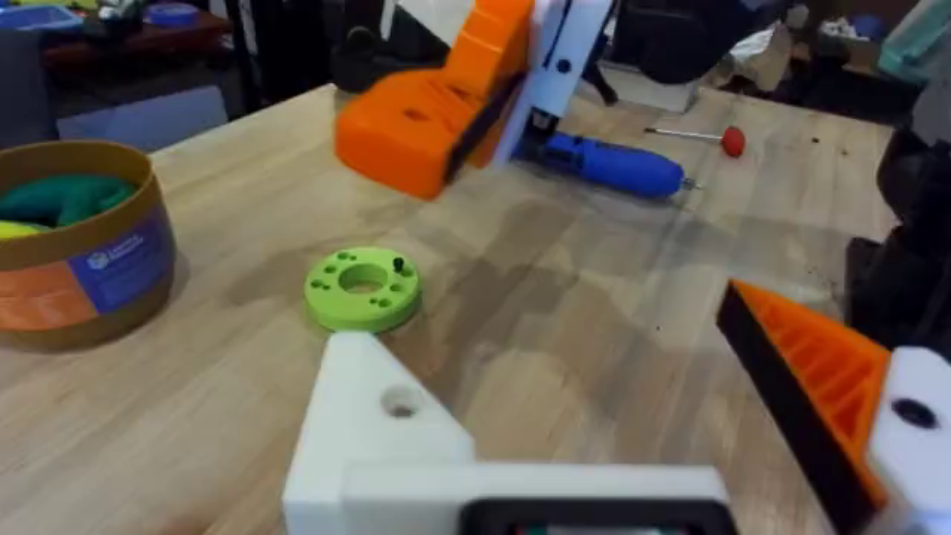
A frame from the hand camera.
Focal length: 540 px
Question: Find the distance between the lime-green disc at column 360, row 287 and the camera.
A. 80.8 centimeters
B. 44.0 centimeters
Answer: B

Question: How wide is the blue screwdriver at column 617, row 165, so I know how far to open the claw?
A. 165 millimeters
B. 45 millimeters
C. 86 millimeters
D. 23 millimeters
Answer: B

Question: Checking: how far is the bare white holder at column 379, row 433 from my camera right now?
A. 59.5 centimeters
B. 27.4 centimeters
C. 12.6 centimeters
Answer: C

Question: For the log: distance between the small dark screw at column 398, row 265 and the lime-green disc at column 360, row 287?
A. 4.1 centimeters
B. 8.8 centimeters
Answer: A

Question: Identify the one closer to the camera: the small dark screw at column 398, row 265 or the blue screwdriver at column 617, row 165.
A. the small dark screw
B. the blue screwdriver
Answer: A

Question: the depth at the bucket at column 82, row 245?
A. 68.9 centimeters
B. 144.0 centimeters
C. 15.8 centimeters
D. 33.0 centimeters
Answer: D

